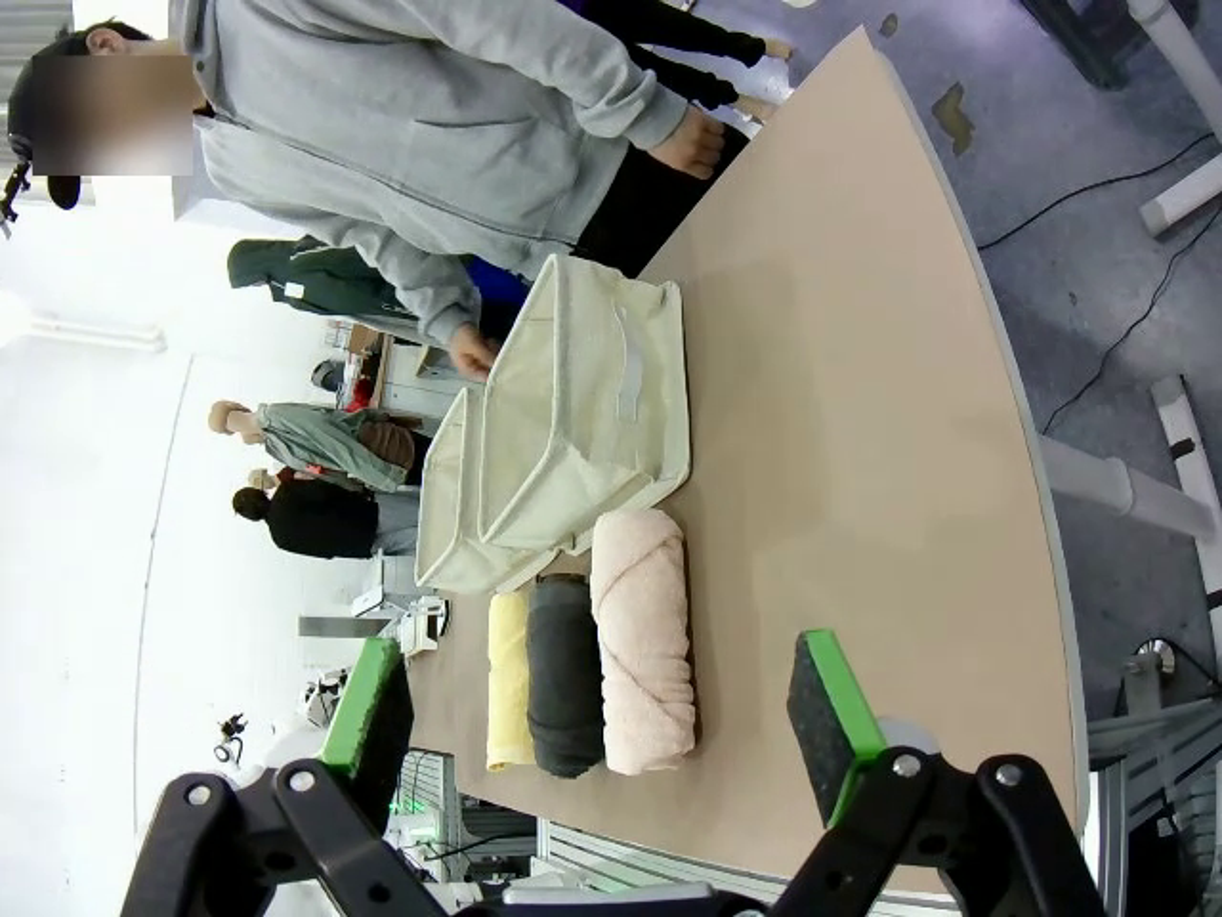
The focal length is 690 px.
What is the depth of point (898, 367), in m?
0.398
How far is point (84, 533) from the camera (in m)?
3.948
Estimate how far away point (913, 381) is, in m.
0.386
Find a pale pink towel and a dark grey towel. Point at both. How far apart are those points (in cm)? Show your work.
Pale pink towel: at (638, 587), depth ≈ 54.1 cm
Dark grey towel: at (562, 635), depth ≈ 67.1 cm
Gap in the image plane ≈ 9.9 cm
Depth gap = 67.1 − 54.1 = 13.0 cm
Distance = √(gap in the image plane² + depth gap²) = √(9.9² + 13.0²) = 16.3 cm
